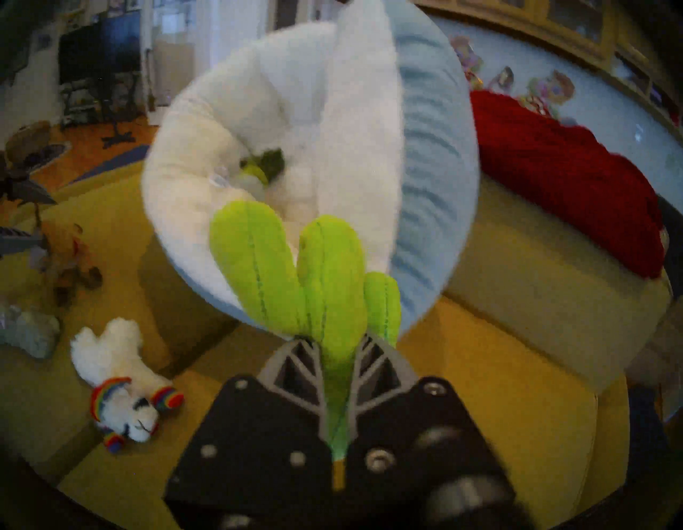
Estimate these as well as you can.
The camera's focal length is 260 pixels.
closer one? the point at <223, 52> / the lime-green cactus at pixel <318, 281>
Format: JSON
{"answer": "lime-green cactus at pixel <318, 281>"}

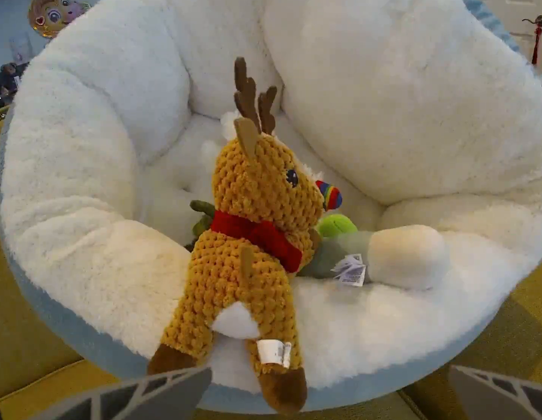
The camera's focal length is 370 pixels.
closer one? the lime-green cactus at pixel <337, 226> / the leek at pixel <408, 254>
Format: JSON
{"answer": "leek"}

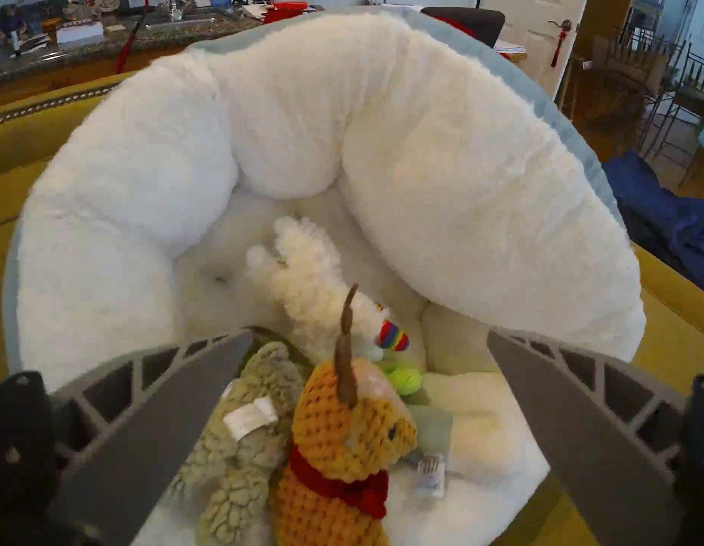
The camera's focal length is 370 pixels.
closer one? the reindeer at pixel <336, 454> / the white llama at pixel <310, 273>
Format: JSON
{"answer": "reindeer"}

